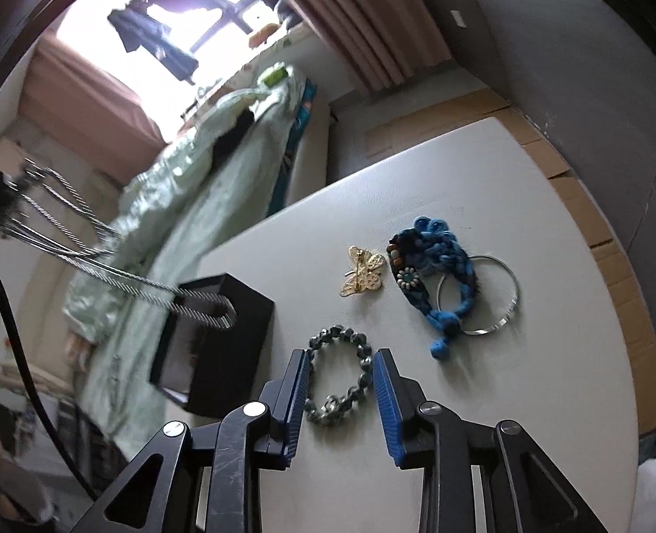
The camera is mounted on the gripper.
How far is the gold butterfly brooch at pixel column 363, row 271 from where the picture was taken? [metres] 0.196 m
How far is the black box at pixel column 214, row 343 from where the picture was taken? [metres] 0.190 m
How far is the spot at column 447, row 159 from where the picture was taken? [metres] 0.205 m
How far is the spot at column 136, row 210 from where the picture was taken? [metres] 1.039 m
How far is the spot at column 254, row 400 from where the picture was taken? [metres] 0.202 m
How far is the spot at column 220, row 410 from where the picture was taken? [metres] 0.180 m
